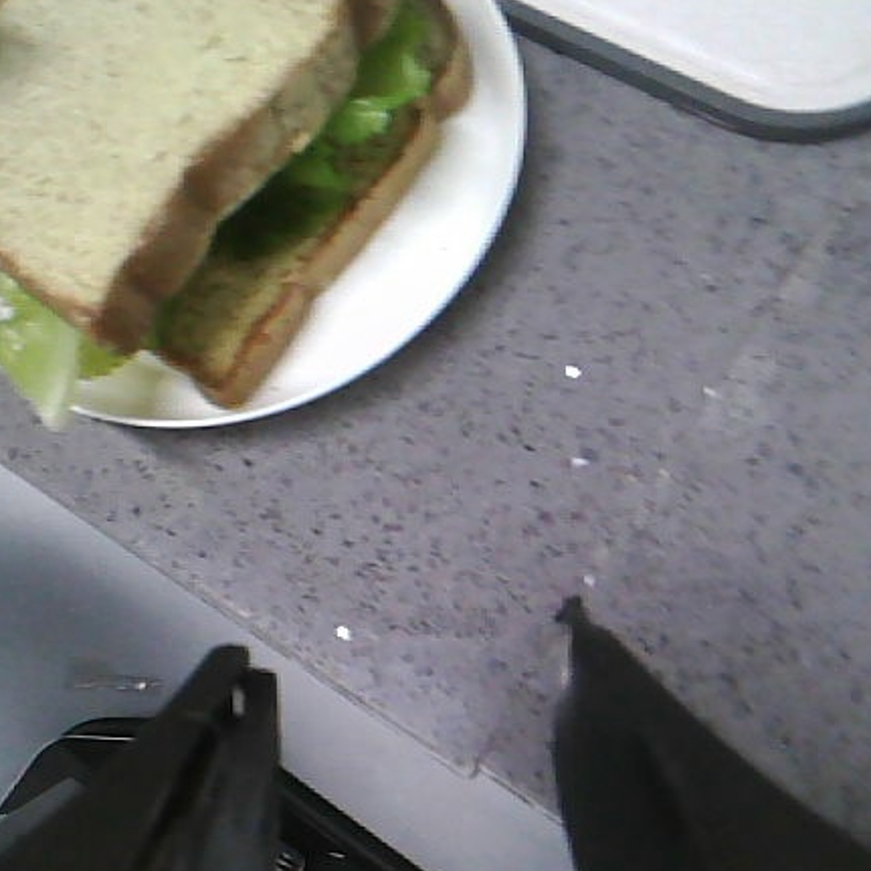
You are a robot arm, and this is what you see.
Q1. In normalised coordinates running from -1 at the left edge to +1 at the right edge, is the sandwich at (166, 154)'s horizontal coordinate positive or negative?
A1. negative

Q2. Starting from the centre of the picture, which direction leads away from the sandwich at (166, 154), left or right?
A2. right

